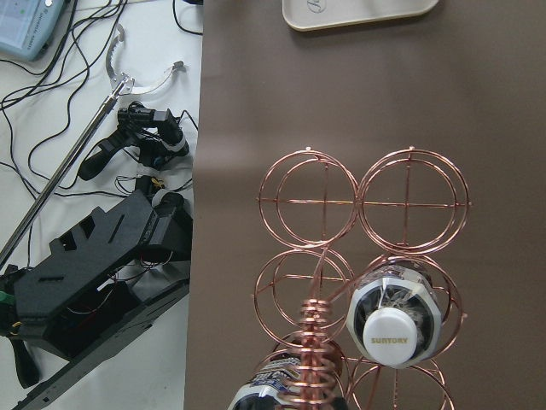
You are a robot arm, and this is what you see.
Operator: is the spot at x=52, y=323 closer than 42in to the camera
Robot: yes
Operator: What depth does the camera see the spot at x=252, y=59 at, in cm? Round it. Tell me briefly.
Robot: From the viewpoint of this photo, the spot at x=252, y=59 is 60cm away.
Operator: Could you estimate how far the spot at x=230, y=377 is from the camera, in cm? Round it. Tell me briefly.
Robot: In camera coordinates, the spot at x=230, y=377 has a depth of 57cm.
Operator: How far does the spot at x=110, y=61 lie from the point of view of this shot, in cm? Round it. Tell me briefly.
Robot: The z-distance from the camera to the spot at x=110, y=61 is 77cm.
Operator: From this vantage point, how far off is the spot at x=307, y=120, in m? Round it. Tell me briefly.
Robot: The estimated depth of the spot at x=307, y=120 from the camera is 0.57m.
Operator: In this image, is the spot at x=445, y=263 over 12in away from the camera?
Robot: yes
